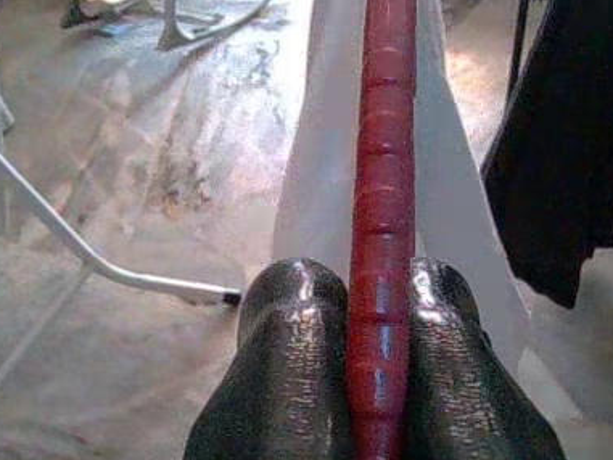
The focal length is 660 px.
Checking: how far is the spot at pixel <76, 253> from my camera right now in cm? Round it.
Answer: 98
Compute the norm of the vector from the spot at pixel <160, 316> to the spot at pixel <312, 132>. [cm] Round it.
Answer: 95
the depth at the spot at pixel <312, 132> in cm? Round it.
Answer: 18
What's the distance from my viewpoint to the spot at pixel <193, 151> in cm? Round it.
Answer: 141
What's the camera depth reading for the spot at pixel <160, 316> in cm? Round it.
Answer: 108
